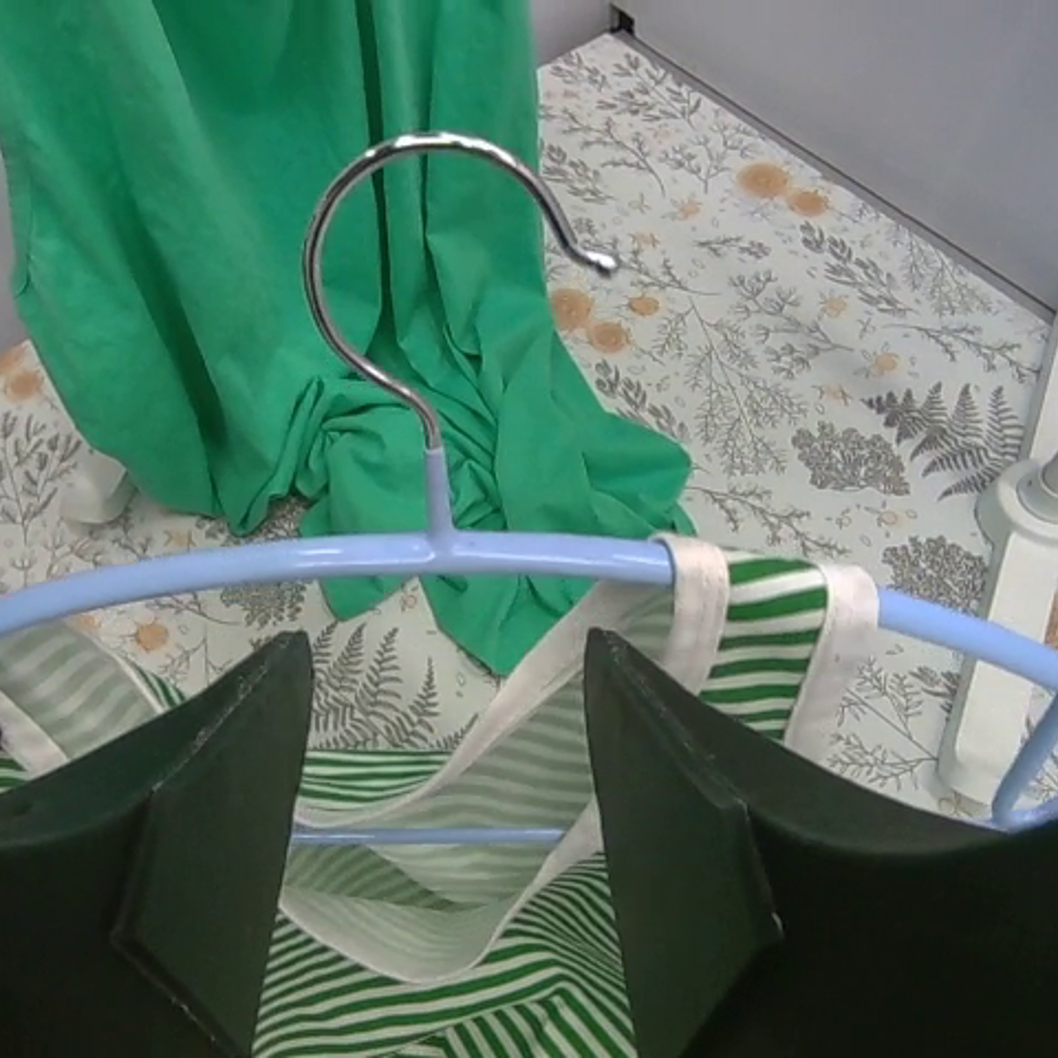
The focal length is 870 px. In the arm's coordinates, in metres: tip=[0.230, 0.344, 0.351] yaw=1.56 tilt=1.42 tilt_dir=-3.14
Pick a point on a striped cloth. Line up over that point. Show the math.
Striped cloth: at (750, 622)
Going straight down, the gripper lands at: (489, 802)
Error right in the picture ≈ 0.060 m
Error up in the picture ≈ 0.019 m
Picture right, in the arm's axes = (cos(yaw), sin(yaw)) = (cos(1.56), sin(1.56)) = (0.011, 1.000)
Picture up, in the arm's axes = (-sin(yaw), cos(yaw)) = (-1.000, 0.011)
Move = error right * picture right + error up * picture up = 0.060 * (0.011, 1.000) + 0.019 * (-1.000, 0.011) = (-0.018, 0.060) m
New position = tip + move = (0.230, 0.344) + (-0.018, 0.060) = (0.212, 0.404) m
Length of the move = sqrt((-0.018)^2 + 0.060^2) = 0.063 m
Lined up already (within 0.02 m)? 0.063 >= 0.02, so no
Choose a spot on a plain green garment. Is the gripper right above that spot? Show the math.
Plain green garment: at (177, 133)
Going straight down, the gripper lands at: (489, 802)
Error right in the picture ≈ -0.126 m
Error up in the picture ≈ 0.277 m
Picture right, in the arm's axes = (cos(yaw), sin(yaw)) = (cos(1.56), sin(1.56)) = (0.011, 1.000)
Picture up, in the arm's axes = (-sin(yaw), cos(yaw)) = (-1.000, 0.011)
Move = error right * picture right + error up * picture up = -0.126 * (0.011, 1.000) + 0.277 * (-1.000, 0.011) = (-0.278, -0.123) m
New position = tip + move = (0.230, 0.344) + (-0.278, -0.123) = (-0.048, 0.221) m
Length of the move = sqrt((-0.278)^2 + (-0.123)^2) = 0.304 m
Lined up (within 0.02 m)? 0.304 >= 0.02, so no
